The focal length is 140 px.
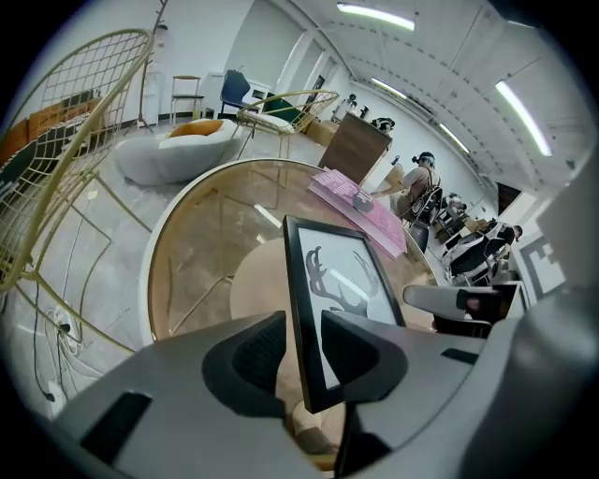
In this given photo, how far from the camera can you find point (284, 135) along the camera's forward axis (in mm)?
619

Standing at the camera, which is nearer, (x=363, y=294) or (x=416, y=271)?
(x=363, y=294)

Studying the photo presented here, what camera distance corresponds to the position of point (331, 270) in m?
0.131

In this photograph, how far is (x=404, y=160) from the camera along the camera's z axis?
371.5 cm

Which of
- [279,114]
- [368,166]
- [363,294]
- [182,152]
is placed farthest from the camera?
[279,114]

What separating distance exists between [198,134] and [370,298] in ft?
3.493

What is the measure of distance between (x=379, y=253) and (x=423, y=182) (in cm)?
154.3

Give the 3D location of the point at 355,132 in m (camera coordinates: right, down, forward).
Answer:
(0.462, -0.943, 1.017)

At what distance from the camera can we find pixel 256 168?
0.932ft

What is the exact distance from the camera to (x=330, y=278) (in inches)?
4.97

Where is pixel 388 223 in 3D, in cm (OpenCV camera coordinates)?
(19.3, -3.7, 28.6)

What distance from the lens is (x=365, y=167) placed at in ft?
3.724

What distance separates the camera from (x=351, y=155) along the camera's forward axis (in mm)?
1143

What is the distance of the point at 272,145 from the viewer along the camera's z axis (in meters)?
1.729

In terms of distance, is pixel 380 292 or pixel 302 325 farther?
pixel 380 292

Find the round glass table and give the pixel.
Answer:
(186, 252)

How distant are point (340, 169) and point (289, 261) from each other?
1.391 m

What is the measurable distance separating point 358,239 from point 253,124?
0.771m
